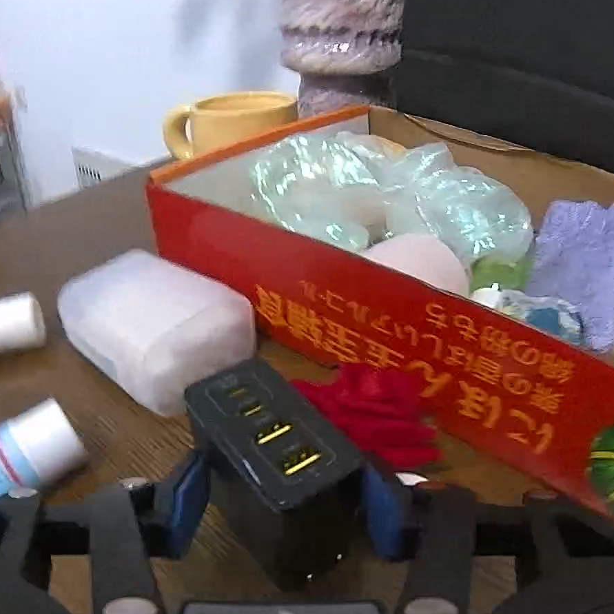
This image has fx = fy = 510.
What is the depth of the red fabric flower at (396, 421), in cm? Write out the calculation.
True size ~ 5.1 cm
Edge pixels: (339, 369), (437, 459)
Size in pixels = sqrt((437 - 339)**2 + (459 - 369)**2) = 133 px
Distance = focal length * true size / size in pixels = 510 * 5.1 / 133 = 19.6 cm
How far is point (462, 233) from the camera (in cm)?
23.8
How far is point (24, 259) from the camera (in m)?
0.356
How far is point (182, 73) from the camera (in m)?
0.741
